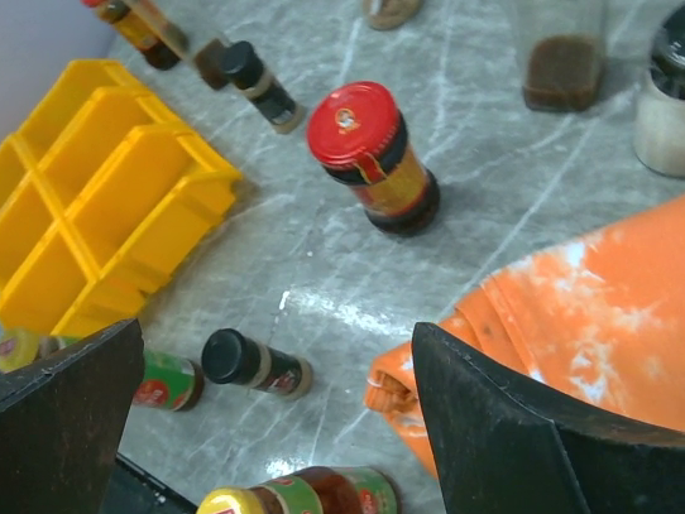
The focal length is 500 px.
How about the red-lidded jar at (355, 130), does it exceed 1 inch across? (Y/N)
Y
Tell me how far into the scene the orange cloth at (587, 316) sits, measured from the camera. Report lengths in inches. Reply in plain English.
Along the camera's viewing axis, the orange cloth at (587, 316) is 12.4 inches out.
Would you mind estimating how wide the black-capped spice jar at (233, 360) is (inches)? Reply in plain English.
In reality, the black-capped spice jar at (233, 360) is 1.4 inches wide.
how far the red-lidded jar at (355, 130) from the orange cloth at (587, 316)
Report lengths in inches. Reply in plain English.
distance from the red-lidded jar at (355, 130) to the orange cloth at (587, 316) is roughly 7.5 inches
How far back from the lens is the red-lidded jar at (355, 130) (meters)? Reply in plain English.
The red-lidded jar at (355, 130) is at a depth of 0.331 meters.
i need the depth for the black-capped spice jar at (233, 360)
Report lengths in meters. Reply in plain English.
Seen from the camera, the black-capped spice jar at (233, 360) lies at a depth of 0.352 meters.
